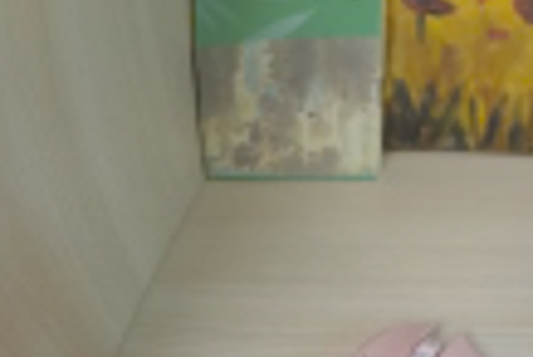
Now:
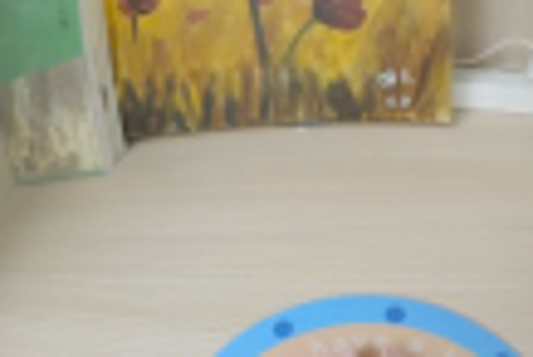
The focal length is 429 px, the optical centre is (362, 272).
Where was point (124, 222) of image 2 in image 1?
[461, 231]
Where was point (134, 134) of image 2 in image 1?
[394, 142]
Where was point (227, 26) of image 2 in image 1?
[526, 53]
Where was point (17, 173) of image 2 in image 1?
[213, 165]
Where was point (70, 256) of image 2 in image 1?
[408, 265]
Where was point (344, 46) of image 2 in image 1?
out of view
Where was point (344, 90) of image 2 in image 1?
out of view
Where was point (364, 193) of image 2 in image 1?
out of view
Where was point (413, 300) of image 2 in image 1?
out of view
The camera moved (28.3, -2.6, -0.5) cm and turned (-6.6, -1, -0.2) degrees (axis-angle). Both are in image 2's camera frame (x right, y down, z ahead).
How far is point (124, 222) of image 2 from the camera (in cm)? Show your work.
In image 1: (461, 231)
Lens distortion: too large to triangulate
Depth ≈ 32.1 cm
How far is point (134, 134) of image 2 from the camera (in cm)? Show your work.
In image 1: (394, 142)
Lens distortion: too large to triangulate
Depth ≈ 39.5 cm
